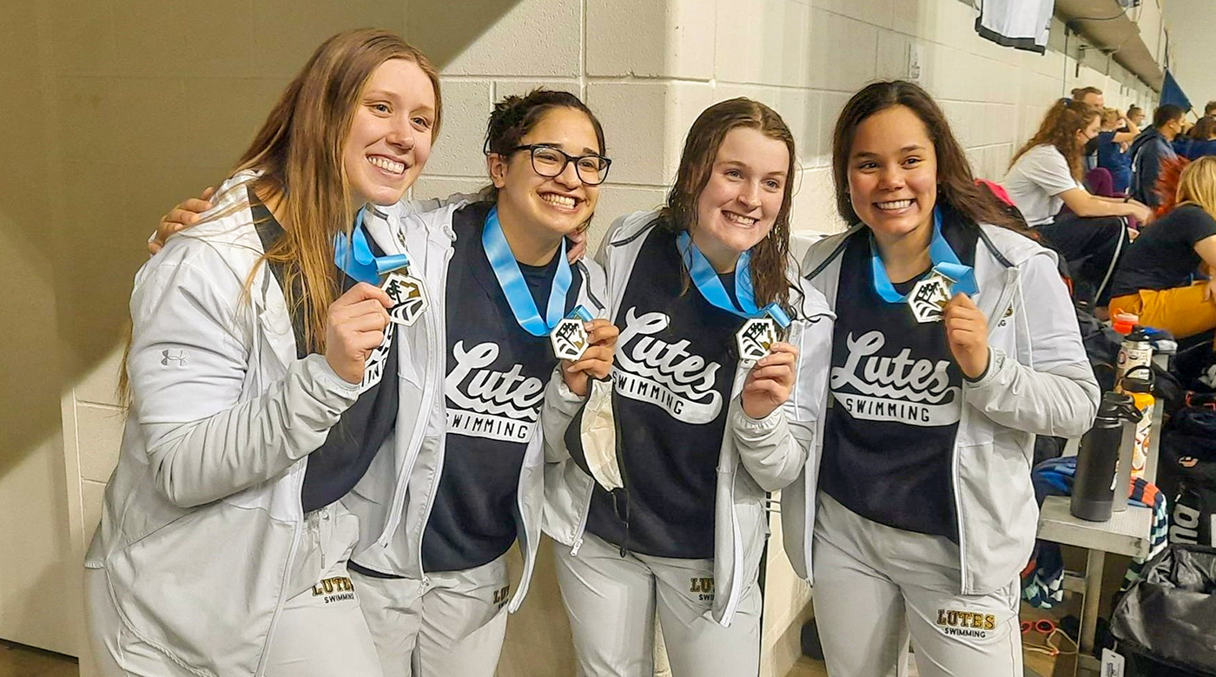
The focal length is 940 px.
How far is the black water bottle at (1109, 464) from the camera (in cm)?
230.1
